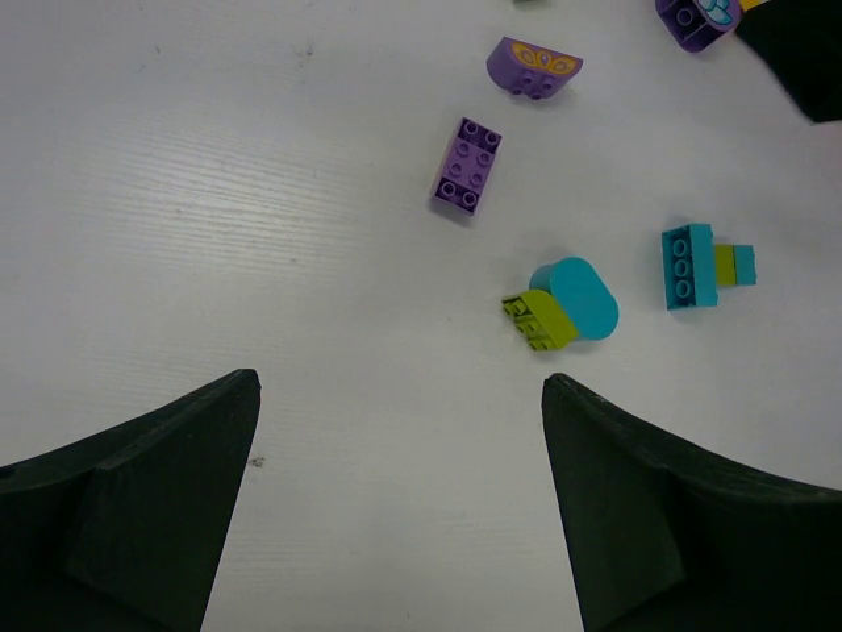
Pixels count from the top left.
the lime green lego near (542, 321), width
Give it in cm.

About 3 cm

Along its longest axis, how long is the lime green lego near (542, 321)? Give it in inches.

About 2 in

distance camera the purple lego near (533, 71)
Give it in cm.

About 36 cm

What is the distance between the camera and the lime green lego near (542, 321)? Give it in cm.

About 34 cm

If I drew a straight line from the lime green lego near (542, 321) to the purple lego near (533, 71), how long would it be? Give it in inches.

About 7 in

